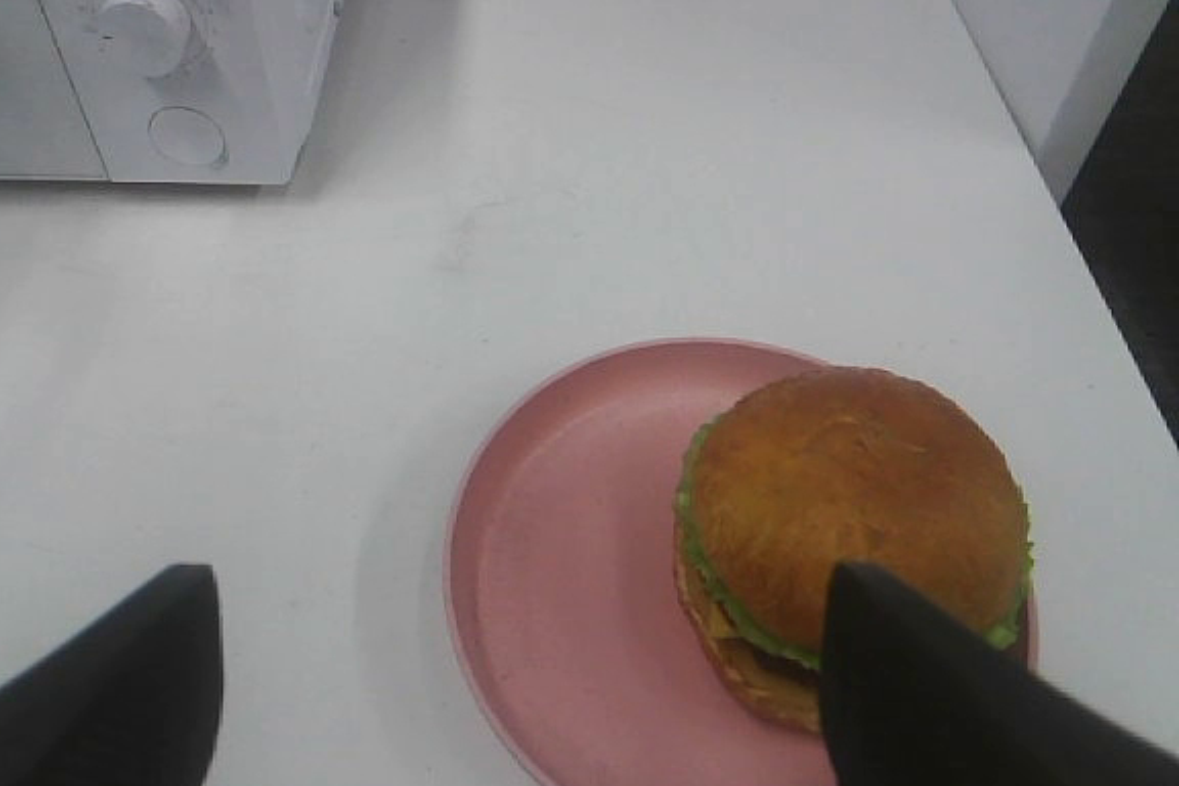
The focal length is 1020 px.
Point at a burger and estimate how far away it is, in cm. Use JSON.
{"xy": [852, 500], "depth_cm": 30.3}
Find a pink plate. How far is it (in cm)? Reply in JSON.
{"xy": [565, 615], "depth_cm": 37.7}
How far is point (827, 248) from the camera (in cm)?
51.4
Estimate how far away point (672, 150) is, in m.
0.56
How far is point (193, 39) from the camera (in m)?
0.46
